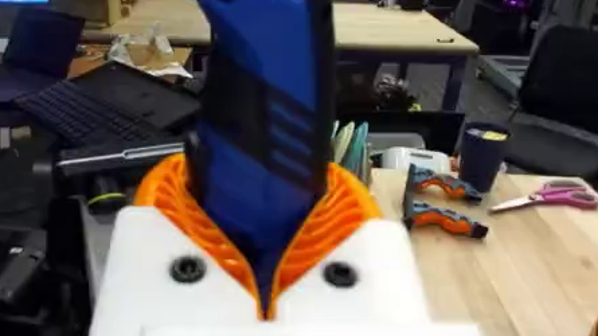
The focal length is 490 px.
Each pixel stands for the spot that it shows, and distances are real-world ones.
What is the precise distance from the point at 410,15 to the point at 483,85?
57.98 inches

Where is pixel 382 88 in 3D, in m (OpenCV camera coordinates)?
(0.434, -0.423, 2.616)

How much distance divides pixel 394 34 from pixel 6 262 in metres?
2.24

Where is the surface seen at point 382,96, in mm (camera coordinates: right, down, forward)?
(431, -379, 2603)

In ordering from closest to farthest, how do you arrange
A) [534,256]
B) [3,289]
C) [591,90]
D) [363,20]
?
[3,289] → [534,256] → [591,90] → [363,20]

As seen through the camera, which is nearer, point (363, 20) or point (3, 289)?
point (3, 289)

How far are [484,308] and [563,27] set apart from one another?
6.245 feet

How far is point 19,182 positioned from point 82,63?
97.2 centimetres

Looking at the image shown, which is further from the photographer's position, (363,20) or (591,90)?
(363,20)

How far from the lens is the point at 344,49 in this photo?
2.20 m

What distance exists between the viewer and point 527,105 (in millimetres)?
2290

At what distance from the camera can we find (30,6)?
1686 millimetres

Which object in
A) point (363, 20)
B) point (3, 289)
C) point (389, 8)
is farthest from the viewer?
point (389, 8)

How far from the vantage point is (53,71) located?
1.54 metres

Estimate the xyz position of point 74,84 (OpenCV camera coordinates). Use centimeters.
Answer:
(-53.8, -20.1, 112.8)

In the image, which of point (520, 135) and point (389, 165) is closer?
point (389, 165)

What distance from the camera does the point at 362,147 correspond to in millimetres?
776

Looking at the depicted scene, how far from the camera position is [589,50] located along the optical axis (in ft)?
6.80

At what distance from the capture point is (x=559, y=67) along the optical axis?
2160 mm

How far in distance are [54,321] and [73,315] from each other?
19 mm

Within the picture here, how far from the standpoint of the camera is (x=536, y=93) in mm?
2247

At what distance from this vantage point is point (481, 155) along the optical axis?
2.747ft

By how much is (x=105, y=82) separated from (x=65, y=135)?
8.77 inches
